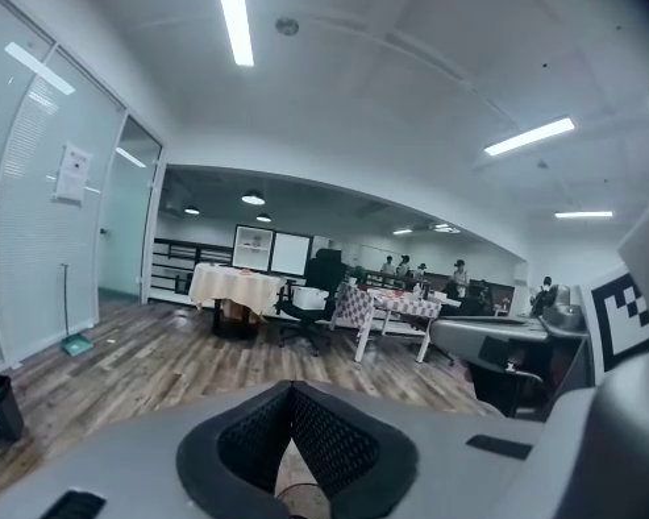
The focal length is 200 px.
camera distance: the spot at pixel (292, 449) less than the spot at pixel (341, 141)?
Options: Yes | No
Yes
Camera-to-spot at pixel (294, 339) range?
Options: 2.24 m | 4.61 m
2.24 m
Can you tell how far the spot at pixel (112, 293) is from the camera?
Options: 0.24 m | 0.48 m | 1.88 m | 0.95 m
1.88 m
